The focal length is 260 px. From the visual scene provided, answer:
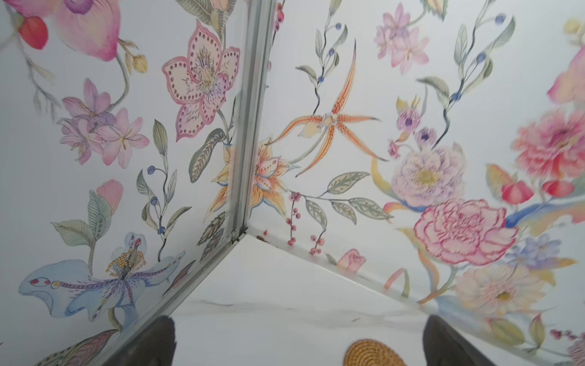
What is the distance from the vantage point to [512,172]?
41.3 cm

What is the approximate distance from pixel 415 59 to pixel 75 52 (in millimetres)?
440

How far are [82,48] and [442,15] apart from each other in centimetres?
46.0

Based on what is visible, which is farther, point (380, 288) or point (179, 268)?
point (380, 288)

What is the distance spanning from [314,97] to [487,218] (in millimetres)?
372

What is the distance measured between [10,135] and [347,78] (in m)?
0.431

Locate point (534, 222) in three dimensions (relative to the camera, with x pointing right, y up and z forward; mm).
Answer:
(408, -63, 423)

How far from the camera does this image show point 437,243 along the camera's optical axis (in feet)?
1.602

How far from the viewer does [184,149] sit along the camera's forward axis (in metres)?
0.410

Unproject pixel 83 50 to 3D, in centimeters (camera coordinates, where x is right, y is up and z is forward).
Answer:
(-19.4, 11.4, 24.4)

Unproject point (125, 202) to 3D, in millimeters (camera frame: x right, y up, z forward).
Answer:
(-217, -24, 341)

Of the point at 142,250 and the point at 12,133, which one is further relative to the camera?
the point at 142,250

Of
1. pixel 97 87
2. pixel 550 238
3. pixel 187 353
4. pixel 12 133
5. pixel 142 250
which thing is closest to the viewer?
pixel 12 133

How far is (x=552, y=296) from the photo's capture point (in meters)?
0.444

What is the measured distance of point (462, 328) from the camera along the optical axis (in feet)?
1.621

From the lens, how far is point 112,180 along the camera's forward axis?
31.4cm

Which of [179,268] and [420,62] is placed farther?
[179,268]

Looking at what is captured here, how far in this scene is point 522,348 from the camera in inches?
18.92

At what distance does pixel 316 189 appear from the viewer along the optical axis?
547 millimetres

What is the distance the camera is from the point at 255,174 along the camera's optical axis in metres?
0.588

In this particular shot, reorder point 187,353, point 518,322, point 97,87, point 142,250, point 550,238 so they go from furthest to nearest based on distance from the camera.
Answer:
point 518,322, point 550,238, point 142,250, point 187,353, point 97,87

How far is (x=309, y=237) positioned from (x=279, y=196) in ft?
0.367

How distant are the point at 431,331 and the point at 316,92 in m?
0.446
